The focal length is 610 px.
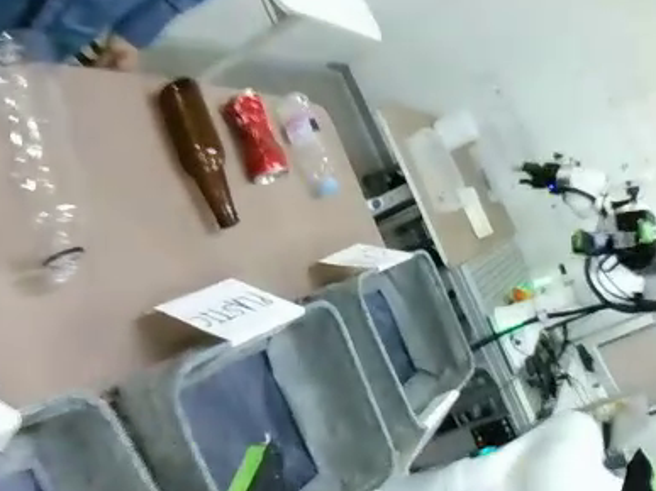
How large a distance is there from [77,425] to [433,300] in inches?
27.26

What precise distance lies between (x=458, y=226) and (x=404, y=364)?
129.2 cm

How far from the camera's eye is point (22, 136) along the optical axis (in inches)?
21.85

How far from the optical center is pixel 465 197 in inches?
91.31

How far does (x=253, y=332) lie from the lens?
566 mm

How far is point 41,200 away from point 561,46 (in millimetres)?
3227

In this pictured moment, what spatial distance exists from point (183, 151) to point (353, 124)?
3.067 m

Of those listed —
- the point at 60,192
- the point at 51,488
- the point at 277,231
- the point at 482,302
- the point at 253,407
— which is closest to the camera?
the point at 51,488

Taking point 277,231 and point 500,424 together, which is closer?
point 277,231

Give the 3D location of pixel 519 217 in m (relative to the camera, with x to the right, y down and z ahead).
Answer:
(1.091, -0.174, 3.411)

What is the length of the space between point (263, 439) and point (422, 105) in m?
3.282

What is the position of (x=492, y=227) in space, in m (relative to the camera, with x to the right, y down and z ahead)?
(0.695, -0.083, 2.554)

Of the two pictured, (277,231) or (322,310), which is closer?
(322,310)

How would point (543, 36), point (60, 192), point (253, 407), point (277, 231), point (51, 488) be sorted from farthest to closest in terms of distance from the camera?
point (543, 36), point (277, 231), point (253, 407), point (60, 192), point (51, 488)

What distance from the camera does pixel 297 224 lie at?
910mm

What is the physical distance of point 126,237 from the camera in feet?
2.044

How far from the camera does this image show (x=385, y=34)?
3629 millimetres

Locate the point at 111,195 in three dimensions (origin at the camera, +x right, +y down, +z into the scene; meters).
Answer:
(-0.230, -0.056, 0.626)

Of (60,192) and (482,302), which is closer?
(60,192)

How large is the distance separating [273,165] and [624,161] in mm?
2858

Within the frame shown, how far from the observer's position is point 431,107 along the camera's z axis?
3656 mm

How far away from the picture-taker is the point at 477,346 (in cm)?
196.0

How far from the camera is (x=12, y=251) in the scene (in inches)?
19.63
